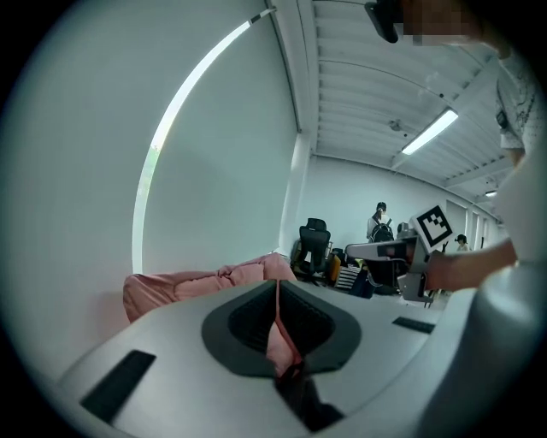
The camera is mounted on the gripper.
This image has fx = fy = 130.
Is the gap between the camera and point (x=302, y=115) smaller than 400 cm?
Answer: yep
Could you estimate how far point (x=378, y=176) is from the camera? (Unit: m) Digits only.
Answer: 2.226
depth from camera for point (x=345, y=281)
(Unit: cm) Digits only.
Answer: 177.2
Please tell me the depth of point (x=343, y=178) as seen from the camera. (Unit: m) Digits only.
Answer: 2.412
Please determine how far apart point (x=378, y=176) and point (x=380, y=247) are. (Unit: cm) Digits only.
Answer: 303.3
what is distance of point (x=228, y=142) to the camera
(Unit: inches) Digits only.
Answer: 21.8
